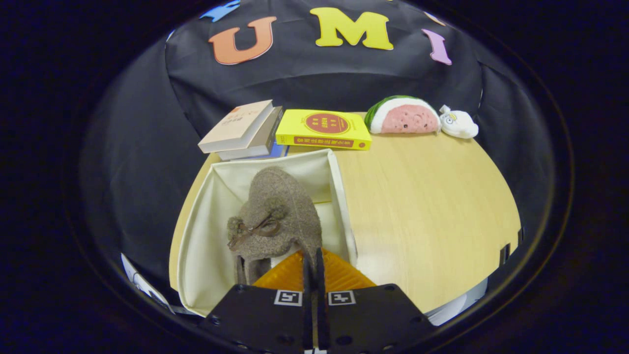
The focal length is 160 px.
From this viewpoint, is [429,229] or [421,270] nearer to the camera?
[421,270]

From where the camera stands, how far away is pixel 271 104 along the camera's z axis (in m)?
0.509

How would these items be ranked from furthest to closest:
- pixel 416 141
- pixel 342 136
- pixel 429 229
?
1. pixel 416 141
2. pixel 342 136
3. pixel 429 229

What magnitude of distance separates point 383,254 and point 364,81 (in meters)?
0.760

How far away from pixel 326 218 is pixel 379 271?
0.520 feet

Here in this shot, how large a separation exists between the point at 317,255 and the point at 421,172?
39.6cm

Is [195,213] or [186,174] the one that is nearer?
[195,213]

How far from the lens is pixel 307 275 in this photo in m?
0.091

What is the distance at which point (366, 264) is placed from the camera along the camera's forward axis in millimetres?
235

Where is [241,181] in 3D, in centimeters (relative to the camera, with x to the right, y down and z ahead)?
(-12.4, 0.3, 23.2)

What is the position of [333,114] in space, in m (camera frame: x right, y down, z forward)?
(0.050, -0.252, 0.492)

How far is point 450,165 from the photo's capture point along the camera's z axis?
37.8 centimetres

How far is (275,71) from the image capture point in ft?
1.701

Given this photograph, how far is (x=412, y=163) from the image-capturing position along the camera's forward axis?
0.399 metres

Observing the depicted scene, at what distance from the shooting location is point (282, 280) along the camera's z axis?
83 mm

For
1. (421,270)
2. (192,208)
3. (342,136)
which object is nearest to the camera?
(192,208)

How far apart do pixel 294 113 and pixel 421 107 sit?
1.423 feet

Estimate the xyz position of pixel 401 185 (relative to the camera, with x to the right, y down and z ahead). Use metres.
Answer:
(0.202, 0.017, 0.354)

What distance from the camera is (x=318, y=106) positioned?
680 mm

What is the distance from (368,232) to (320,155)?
7.86 inches

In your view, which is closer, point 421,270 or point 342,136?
point 421,270

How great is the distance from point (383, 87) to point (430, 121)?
13.03 inches

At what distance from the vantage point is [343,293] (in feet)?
0.207
